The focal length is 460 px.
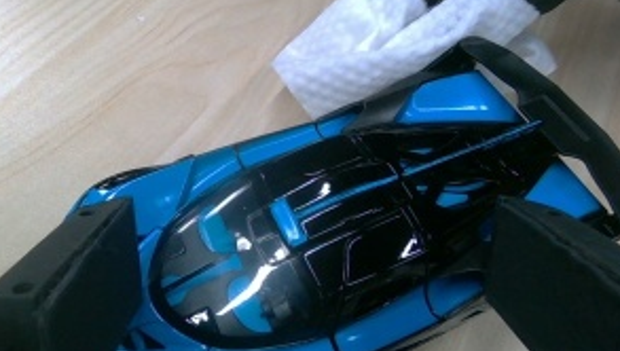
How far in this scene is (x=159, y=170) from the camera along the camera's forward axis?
11.1 centimetres

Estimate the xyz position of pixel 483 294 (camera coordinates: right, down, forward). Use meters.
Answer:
(0.039, 0.027, 0.107)

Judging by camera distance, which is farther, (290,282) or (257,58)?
(257,58)

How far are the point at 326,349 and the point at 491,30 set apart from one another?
10.4 centimetres

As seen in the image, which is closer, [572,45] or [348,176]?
[348,176]

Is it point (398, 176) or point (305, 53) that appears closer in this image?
point (398, 176)

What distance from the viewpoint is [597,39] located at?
0.674 ft

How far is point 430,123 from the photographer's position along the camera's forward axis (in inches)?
5.02

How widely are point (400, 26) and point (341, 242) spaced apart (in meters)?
0.08

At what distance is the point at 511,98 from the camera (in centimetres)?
13.8

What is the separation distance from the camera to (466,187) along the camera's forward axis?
0.12m

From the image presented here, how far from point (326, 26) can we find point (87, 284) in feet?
0.35

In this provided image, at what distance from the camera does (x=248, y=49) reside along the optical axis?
0.17 metres

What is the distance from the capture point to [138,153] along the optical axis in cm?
14.3

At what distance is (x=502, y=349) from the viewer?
125 millimetres

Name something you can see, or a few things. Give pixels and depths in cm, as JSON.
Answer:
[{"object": "wipe", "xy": [392, 37], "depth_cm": 14.0}]

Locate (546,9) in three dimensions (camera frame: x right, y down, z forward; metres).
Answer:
(0.069, -0.048, 0.142)

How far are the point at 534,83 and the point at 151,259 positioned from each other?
11.3cm
